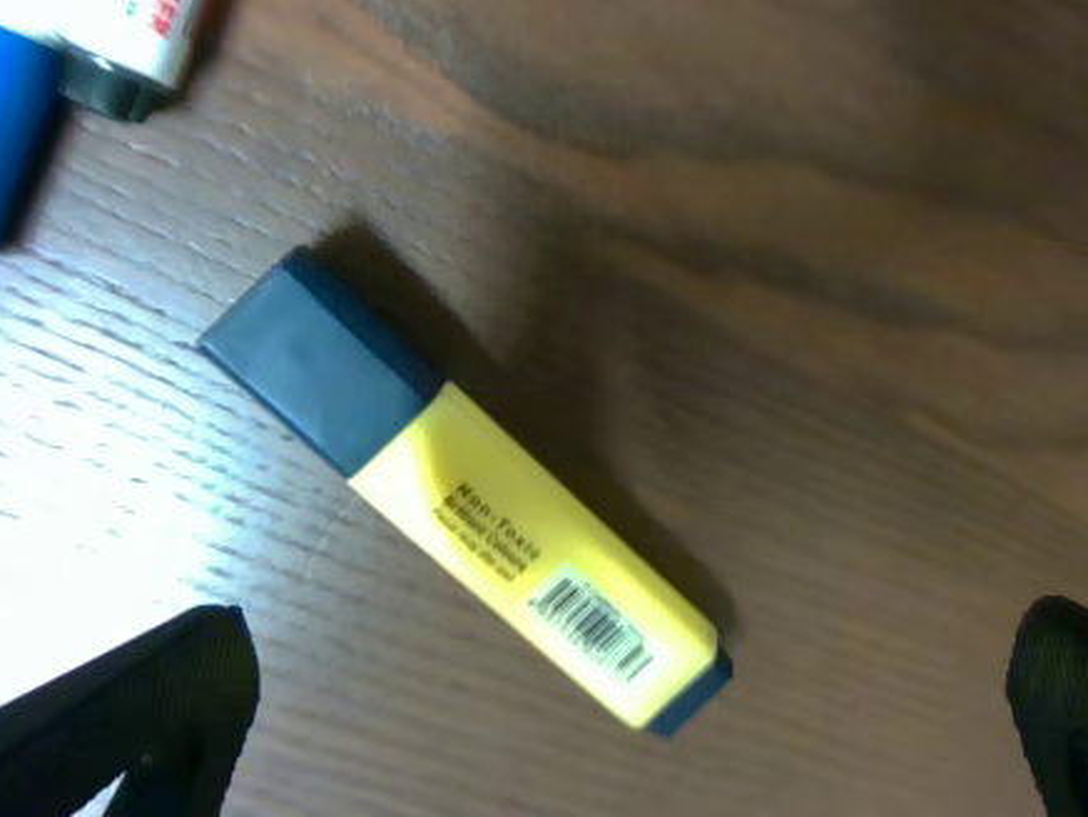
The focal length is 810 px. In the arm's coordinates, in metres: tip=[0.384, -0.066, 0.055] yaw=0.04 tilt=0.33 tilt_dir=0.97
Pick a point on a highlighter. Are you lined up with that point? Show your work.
Highlighter: pixel (422, 454)
Where the gripper would land: (565, 511)
Offset right in the picture ≈ -0.026 m
Offset up in the picture ≈ 0.012 m
Picture right, in the arm's axes = (cos(yaw), sin(yaw)) = (cos(0.04), sin(0.04)) = (0.999, 0.040)
Picture up, in the arm's axes = (-sin(yaw), cos(yaw)) = (-0.040, 0.999)
Move = offset right · picture right + offset up · picture up = -0.026 · (0.999, 0.040) + 0.012 · (-0.040, 0.999) = (-0.026, 0.011) m
Target = tip + move = (0.384, -0.066) + (-0.026, 0.011) = (0.358, -0.055) m
Length of the move = √((-0.026)² + 0.011²) = 0.028 m
Lined up (within 0.02 m)? 0.028 ≥ 0.02, so no
